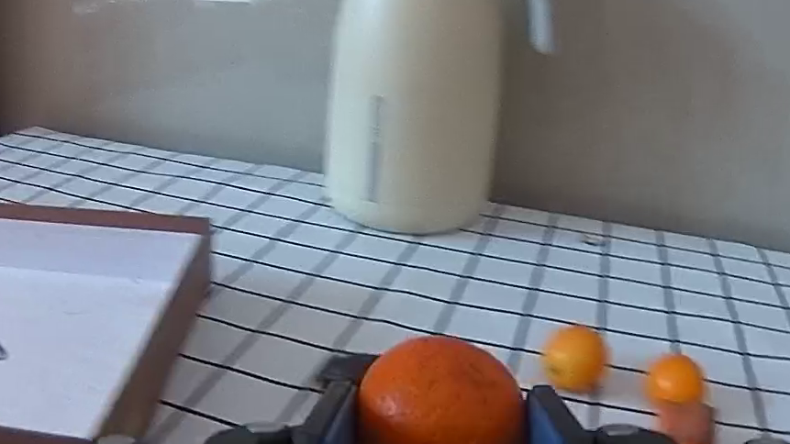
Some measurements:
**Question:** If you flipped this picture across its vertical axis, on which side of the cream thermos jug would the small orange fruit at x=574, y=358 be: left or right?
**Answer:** Left.

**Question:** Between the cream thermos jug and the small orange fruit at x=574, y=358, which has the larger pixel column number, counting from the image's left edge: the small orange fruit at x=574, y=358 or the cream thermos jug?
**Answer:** The small orange fruit.

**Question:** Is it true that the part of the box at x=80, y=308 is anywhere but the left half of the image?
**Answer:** No.

